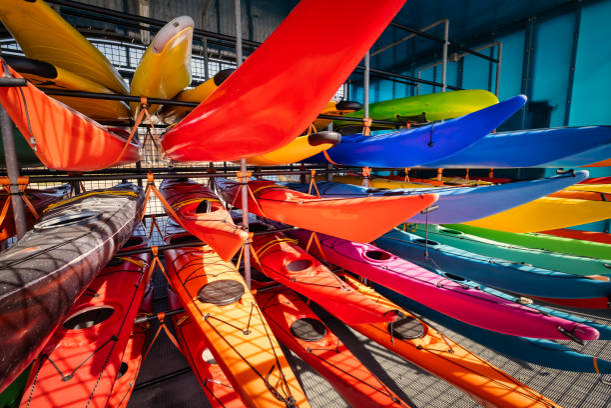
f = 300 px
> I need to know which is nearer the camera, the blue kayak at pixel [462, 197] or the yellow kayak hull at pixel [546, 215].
the blue kayak
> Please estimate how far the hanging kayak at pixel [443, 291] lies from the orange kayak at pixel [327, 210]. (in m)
0.96 m
